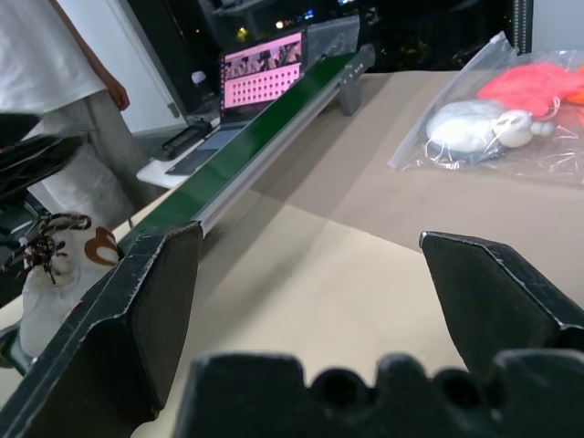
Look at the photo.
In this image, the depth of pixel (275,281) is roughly 36.9 cm.
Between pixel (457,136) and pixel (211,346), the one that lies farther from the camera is pixel (457,136).
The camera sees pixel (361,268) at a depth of 33.8 cm.
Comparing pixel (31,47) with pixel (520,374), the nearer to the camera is pixel (520,374).
